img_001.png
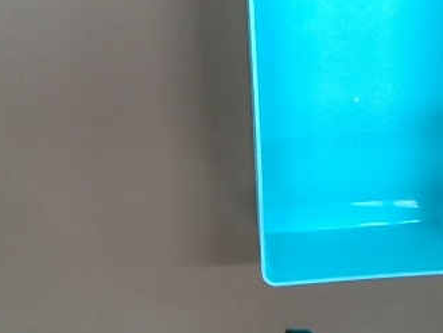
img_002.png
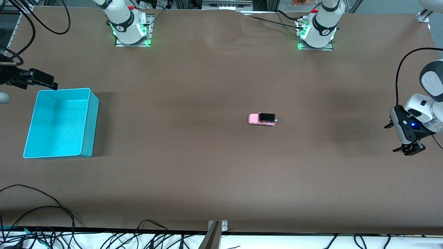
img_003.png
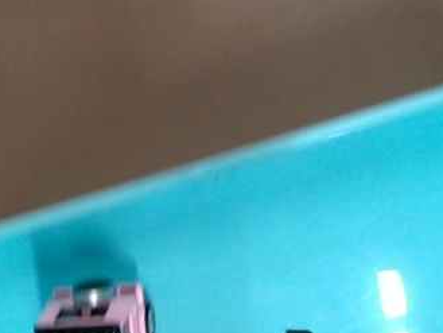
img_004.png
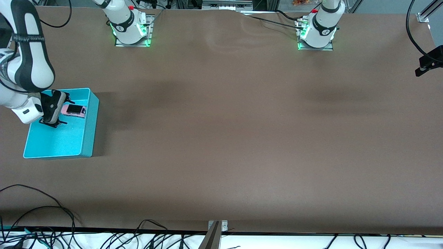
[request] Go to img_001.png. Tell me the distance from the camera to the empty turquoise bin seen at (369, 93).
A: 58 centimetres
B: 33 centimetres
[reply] A
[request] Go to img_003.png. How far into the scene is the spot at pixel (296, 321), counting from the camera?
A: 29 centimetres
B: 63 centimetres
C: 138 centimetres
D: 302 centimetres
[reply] A
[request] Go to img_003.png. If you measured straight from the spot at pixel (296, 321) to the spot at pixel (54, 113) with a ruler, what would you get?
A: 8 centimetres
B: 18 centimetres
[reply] B
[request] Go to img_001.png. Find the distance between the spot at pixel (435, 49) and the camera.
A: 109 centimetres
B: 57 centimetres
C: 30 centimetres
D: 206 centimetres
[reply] B
